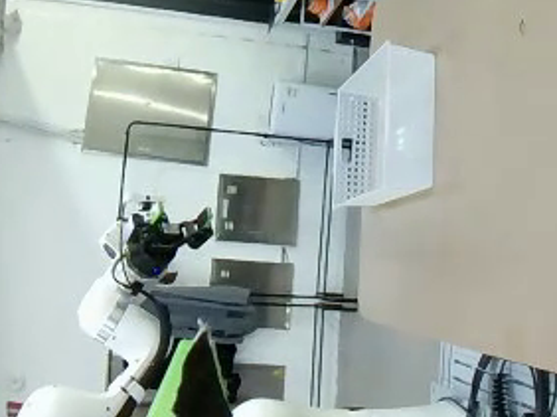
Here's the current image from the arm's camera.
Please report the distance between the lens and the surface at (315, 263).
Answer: 4.49 metres.
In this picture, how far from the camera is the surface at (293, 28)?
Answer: 4.62 metres.
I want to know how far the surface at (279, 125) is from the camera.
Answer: 4.37 metres.
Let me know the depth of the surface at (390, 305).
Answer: 1.10 metres.
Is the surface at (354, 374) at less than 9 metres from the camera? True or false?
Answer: True.
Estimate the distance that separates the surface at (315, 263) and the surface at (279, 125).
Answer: 0.89 metres.
